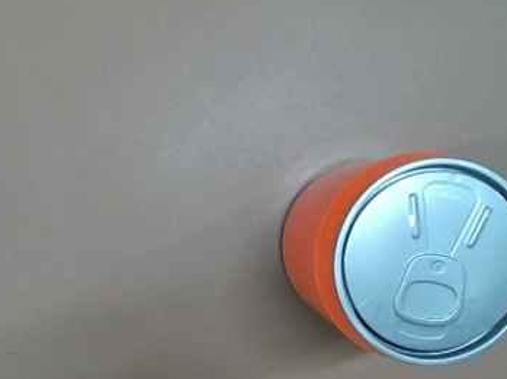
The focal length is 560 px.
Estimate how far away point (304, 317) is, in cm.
65.8
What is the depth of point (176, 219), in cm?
64.4
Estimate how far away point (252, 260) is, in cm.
65.0
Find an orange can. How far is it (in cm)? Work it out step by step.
Position in the image: (413, 247)
Opposite edges: (380, 354), (441, 154)
Size in the image = √((441 - 380)² + (354 - 154)²) = 209 px
Physical size ≈ 16.7 cm
Depth = focal length × physical size / size in the image = 560 × 16.7 / 209 = 44.7 cm
